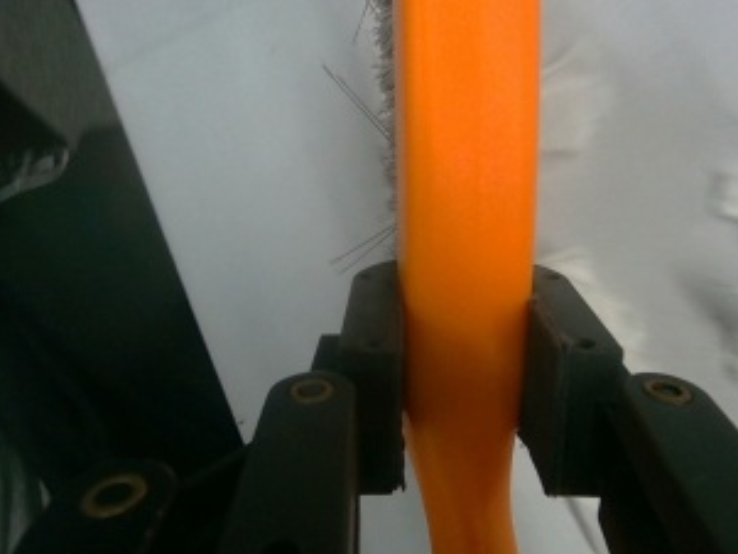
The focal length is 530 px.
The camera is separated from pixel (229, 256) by 0.199 m.
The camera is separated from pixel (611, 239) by 0.175 m.
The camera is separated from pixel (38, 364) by 0.303 m.
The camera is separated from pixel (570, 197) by 0.179 m.
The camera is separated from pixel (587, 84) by 0.182 m.
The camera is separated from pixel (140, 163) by 0.210 m.
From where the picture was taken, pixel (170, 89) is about 0.211 m away.
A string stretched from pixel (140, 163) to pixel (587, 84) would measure 0.168 m.
